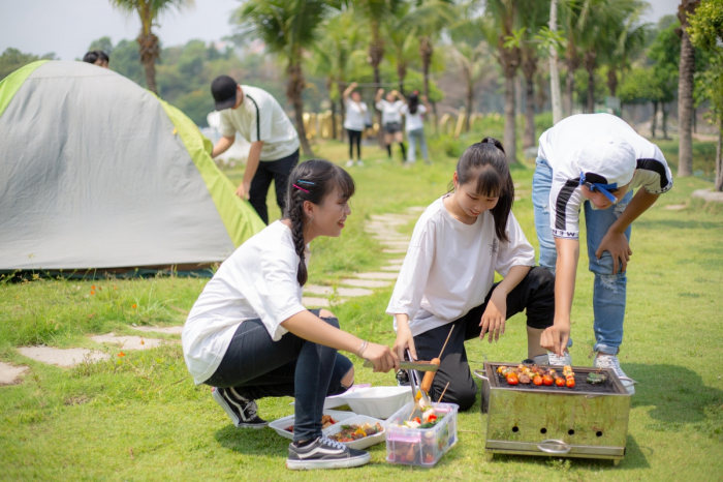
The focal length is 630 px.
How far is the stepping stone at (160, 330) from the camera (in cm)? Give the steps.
Endpoints: (133, 327), (182, 329)
Physical size: about 31.2 cm
Size in the image = sqrt((182 - 133)^2 + (329 - 327)^2) = 49 px
Depth = focal length * physical size / size in the image = 630 * 31.2 / 49 = 401.1 cm
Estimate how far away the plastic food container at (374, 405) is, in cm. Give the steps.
Endpoints: (344, 399), (413, 399)
Physical size: about 29.4 cm
Size in the image = 413 - 344 = 69 px
Depth = focal length * physical size / size in the image = 630 * 29.4 / 69 = 268.4 cm
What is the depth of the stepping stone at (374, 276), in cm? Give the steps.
Endpoints: (355, 275), (398, 275)
Physical size: about 36.8 cm
Size in the image = 398 - 355 = 43 px
Depth = focal length * physical size / size in the image = 630 * 36.8 / 43 = 539.2 cm
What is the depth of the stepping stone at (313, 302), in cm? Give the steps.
Endpoints: (301, 302), (329, 303)
Physical size: about 19.7 cm
Size in the image = sqrt((329 - 301)^2 + (303 - 302)^2) = 28 px
Depth = focal length * physical size / size in the image = 630 * 19.7 / 28 = 443.2 cm
